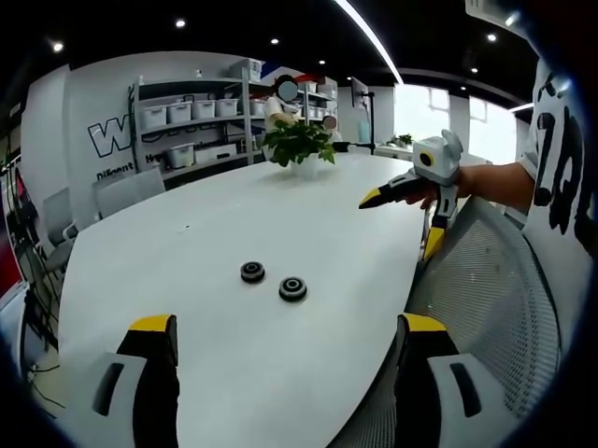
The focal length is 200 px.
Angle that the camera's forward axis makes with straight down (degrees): 62
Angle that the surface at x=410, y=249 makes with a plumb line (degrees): 90
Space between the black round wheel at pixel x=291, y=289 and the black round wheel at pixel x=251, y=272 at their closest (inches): 2
